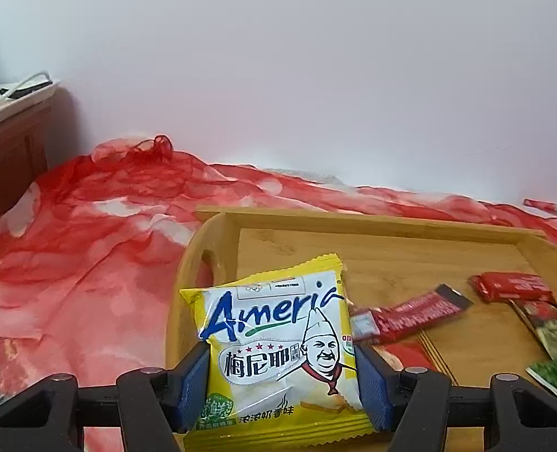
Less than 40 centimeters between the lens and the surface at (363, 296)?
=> Yes
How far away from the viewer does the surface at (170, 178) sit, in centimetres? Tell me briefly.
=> Looks like 52.3 centimeters.
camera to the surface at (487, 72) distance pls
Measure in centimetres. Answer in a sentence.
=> That's 52.0 centimeters.
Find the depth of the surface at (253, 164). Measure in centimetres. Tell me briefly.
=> Looks like 61.7 centimeters.
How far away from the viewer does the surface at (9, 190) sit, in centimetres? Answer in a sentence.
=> It's roughly 44.3 centimeters from the lens.
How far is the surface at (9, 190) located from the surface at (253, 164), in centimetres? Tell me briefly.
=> Roughly 34.9 centimeters.
